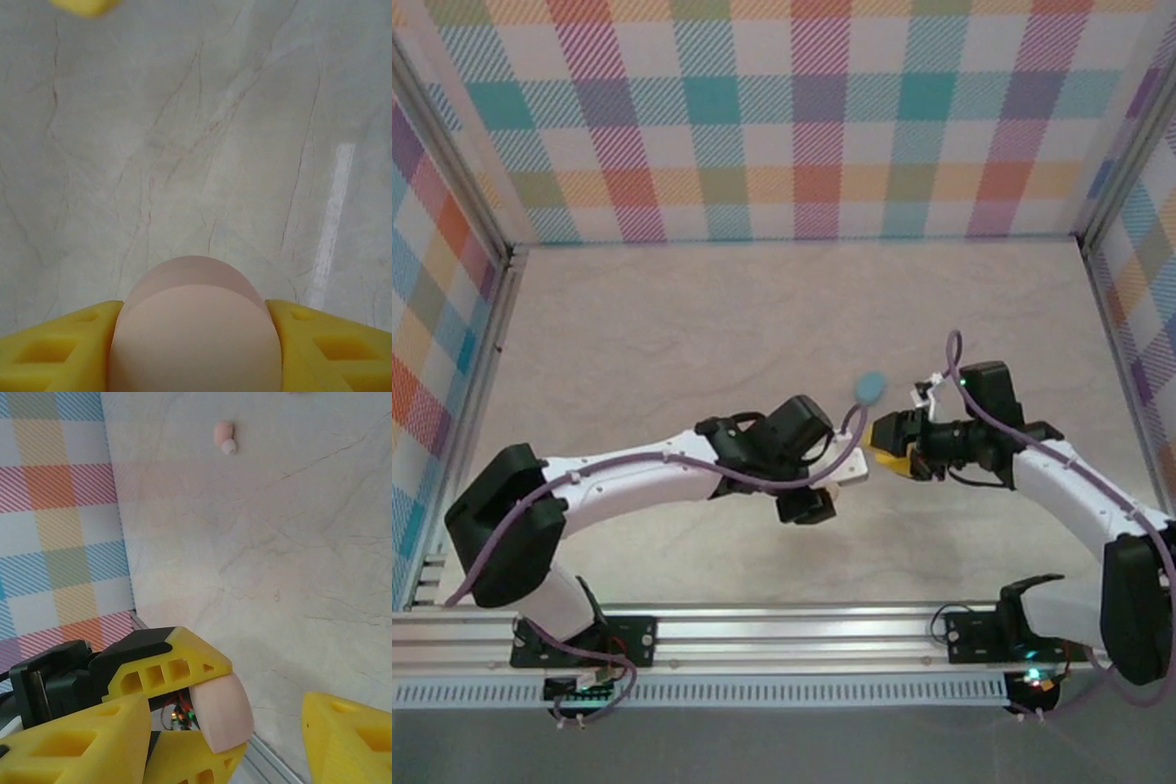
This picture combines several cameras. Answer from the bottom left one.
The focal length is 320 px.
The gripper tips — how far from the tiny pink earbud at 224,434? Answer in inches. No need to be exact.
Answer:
~9 in
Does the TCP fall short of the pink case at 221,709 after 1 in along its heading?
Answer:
yes
